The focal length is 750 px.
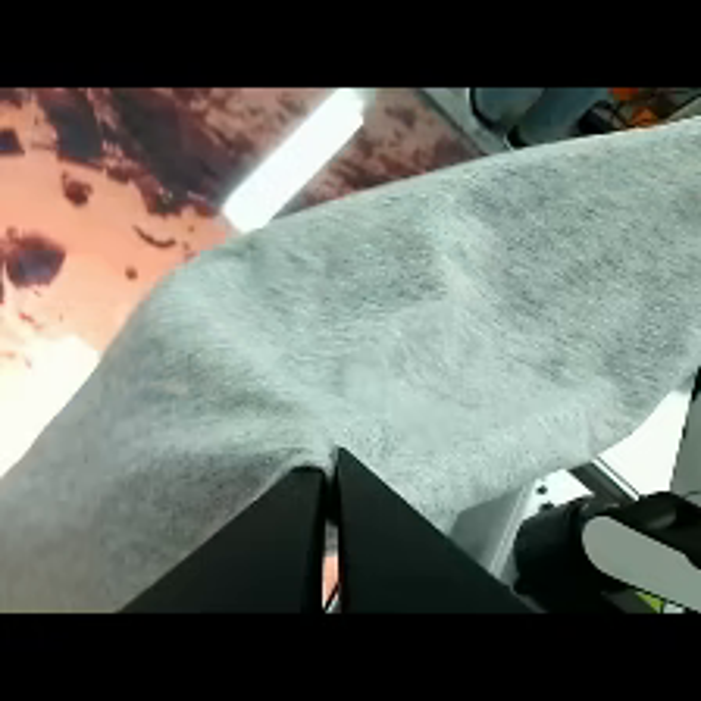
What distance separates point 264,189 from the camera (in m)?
0.784

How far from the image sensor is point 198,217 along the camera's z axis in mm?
725

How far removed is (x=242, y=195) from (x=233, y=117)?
0.094 meters

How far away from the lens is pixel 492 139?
1.029m

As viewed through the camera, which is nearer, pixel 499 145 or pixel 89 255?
pixel 89 255

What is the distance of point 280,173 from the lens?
80.3 cm

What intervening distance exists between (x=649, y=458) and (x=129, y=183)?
68.1 cm

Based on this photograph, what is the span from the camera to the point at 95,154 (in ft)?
2.265

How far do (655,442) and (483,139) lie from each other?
457mm

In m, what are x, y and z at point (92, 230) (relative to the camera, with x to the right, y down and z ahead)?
(-0.207, -0.117, 0.662)

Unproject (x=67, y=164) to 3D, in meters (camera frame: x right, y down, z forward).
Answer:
(-0.233, -0.178, 0.675)

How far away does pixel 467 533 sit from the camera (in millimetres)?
737

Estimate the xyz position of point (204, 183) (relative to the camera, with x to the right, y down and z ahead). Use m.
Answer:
(-0.120, -0.177, 0.740)

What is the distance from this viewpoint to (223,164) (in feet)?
2.498

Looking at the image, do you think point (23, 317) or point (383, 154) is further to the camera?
point (383, 154)

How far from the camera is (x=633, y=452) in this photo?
0.909 meters

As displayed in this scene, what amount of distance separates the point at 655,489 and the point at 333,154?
549 millimetres

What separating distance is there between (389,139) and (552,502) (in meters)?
0.467

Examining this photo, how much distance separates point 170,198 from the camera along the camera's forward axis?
71.1 centimetres

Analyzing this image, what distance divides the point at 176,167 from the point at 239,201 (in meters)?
0.070
